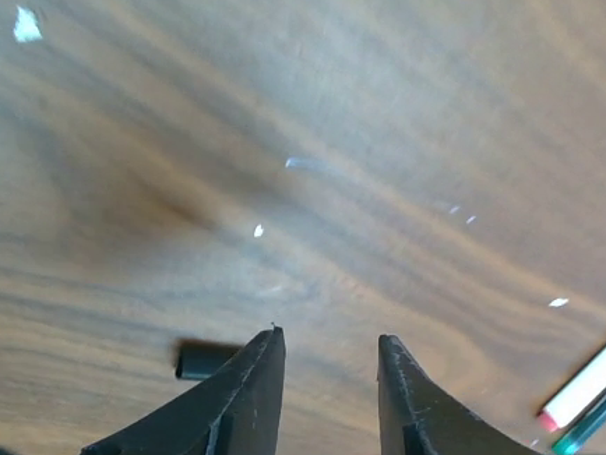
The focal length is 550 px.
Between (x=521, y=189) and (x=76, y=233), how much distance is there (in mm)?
166

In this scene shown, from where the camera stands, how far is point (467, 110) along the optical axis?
197 mm

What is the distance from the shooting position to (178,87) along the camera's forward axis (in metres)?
0.168

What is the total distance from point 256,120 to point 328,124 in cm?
2.5

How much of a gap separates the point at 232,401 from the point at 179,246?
9.9 cm

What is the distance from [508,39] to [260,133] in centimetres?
9.6

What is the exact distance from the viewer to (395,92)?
18.7 centimetres

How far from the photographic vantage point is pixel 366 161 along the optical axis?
19.3 centimetres

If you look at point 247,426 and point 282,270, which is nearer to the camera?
point 247,426

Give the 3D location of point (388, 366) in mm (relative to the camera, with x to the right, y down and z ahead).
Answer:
(18, 30, 114)

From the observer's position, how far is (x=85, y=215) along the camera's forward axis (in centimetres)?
17.4

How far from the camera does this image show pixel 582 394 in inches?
10.34

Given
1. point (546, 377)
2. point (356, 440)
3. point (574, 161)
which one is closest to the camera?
point (574, 161)

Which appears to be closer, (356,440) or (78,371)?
(78,371)

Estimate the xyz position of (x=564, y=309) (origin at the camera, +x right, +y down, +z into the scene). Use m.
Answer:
(0.126, 0.039, 0.249)

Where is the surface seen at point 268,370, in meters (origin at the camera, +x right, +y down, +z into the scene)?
(-0.007, 0.031, 0.119)

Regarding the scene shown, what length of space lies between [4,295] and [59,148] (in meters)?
0.050

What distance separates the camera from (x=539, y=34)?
0.194m

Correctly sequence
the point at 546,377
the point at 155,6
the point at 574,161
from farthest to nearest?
1. the point at 546,377
2. the point at 574,161
3. the point at 155,6

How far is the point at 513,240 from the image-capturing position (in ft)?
0.738

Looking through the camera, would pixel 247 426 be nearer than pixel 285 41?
Yes

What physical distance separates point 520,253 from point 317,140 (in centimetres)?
10.7

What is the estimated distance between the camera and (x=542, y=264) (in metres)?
0.235
